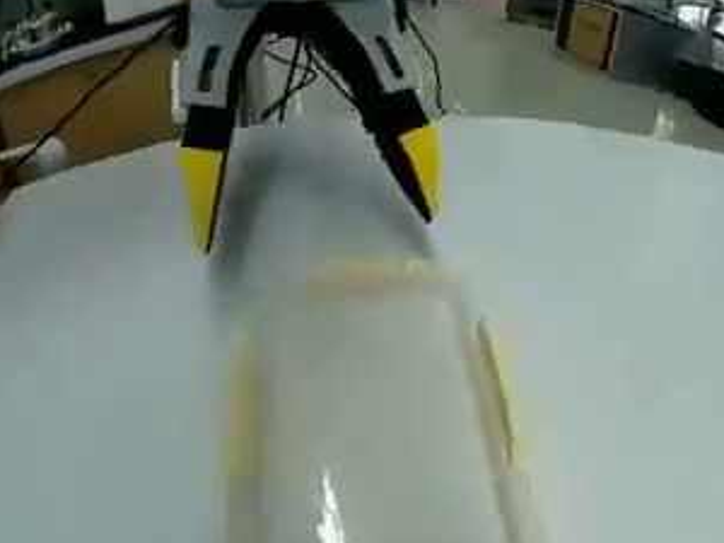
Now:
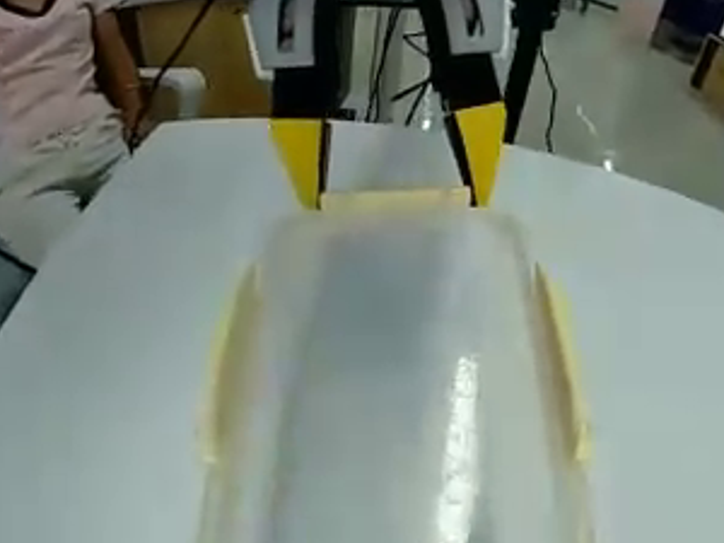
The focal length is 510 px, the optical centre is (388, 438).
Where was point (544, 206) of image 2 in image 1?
[460, 167]
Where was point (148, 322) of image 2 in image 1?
[3, 426]
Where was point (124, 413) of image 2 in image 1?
out of view
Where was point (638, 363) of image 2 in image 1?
[635, 317]
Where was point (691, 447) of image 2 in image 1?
out of view
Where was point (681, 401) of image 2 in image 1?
[699, 350]
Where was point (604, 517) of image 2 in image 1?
[669, 530]
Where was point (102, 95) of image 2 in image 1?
out of view
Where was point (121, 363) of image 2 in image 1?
out of view
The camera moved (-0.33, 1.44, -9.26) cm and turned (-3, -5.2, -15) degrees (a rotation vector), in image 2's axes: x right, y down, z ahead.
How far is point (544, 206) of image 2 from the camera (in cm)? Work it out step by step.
In image 1: (460, 167)
Lens distortion: too large to triangulate
Depth by eye ≈ 42.9 cm
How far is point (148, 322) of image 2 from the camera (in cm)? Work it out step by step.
In image 1: (3, 426)
Lens distortion: too large to triangulate
Depth by eye ≈ 31.0 cm
